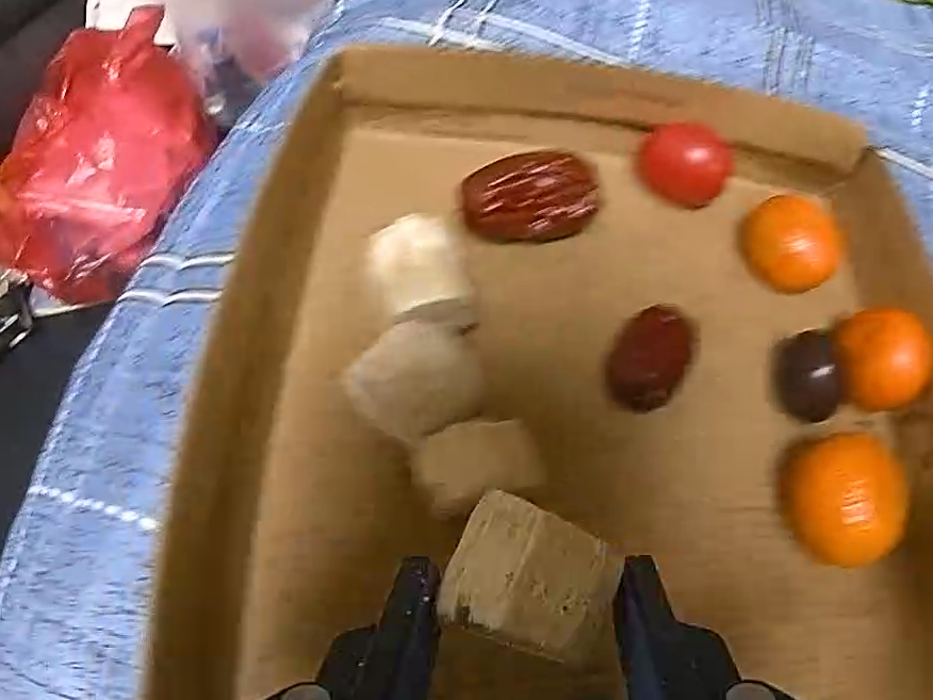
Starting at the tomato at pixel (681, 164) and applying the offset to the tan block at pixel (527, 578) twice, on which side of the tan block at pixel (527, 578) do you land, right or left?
Left.
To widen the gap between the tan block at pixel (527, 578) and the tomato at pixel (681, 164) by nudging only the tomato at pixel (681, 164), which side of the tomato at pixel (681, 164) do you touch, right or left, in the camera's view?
Left.
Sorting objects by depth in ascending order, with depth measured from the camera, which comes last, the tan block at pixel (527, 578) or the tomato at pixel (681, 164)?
The tomato.
